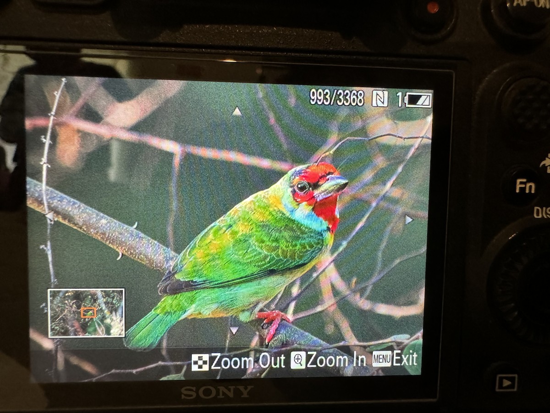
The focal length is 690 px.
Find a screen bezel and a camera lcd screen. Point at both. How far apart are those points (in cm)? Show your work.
Screen bezel: at (432, 256), depth ≈ 10.7 cm
Camera lcd screen: at (226, 230), depth ≈ 10.5 cm
Difference in the image plane ≈ 3.2 cm
Depth difference = 10.7 - 10.5 = 0.2 cm
Total distance = √(difference in the image plane² + depth difference²) = √(3.2² + 0.2²) = 3.2 cm
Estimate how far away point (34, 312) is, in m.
0.103
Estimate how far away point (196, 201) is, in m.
0.104
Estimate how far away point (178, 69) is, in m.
0.102
